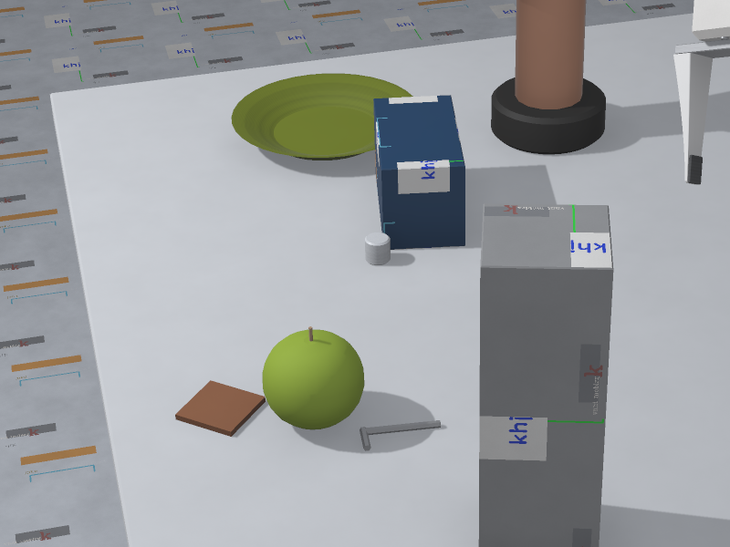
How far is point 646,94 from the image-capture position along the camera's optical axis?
1.59m

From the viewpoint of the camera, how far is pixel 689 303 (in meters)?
1.29

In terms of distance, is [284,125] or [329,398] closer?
[329,398]

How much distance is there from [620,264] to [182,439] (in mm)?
384

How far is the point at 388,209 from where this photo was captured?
135.0 cm

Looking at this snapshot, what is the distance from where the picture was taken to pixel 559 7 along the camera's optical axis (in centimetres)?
144.5

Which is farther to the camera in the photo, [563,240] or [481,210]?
[481,210]

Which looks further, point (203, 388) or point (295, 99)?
point (295, 99)

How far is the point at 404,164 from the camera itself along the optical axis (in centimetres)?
133.6

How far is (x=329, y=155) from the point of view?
1.49 meters

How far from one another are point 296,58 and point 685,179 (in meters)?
2.72

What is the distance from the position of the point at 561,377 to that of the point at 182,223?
53.2 centimetres

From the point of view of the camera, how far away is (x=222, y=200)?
4.749 feet

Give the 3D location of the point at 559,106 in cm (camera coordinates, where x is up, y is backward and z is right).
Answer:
(14.5, -149.4, 16.9)

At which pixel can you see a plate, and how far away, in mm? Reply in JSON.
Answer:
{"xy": [314, 115], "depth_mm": 1569}

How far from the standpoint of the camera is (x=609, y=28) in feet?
5.65

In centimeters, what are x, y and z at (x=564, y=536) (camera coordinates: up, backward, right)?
(-15.6, -102.2, 11.8)

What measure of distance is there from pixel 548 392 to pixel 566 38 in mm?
566
